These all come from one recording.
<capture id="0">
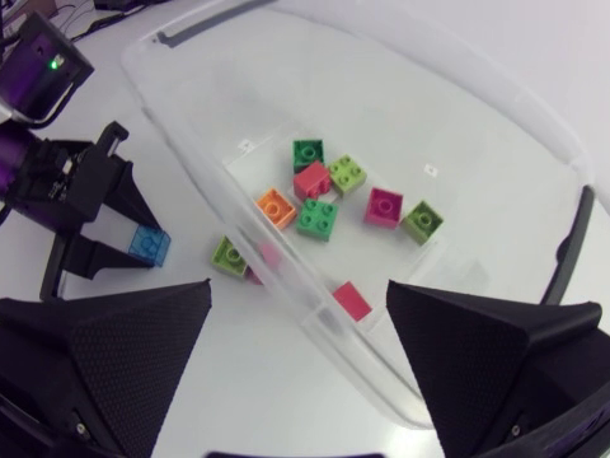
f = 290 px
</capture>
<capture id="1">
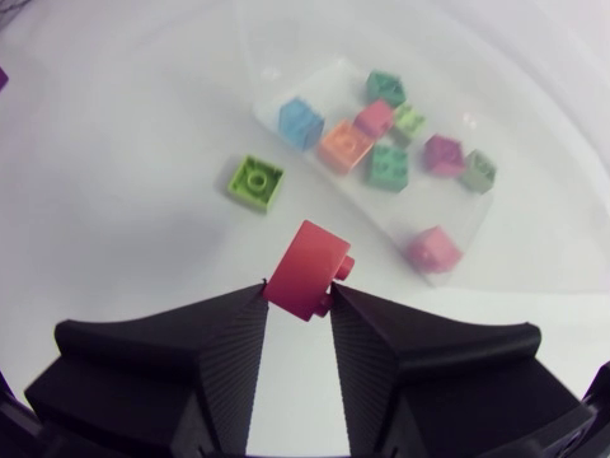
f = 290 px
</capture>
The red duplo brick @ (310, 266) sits 0.102 metres from the camera.
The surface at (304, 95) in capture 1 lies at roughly 0.254 metres from the camera.
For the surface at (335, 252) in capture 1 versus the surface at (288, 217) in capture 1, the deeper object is the surface at (288, 217) in capture 1.
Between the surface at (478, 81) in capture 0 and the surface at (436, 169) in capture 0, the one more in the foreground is the surface at (436, 169) in capture 0.
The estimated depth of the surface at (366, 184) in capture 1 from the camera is 0.237 metres.
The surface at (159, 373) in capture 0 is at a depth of 0.065 metres.
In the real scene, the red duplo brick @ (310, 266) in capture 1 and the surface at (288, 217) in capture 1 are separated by 0.120 metres, point to point.
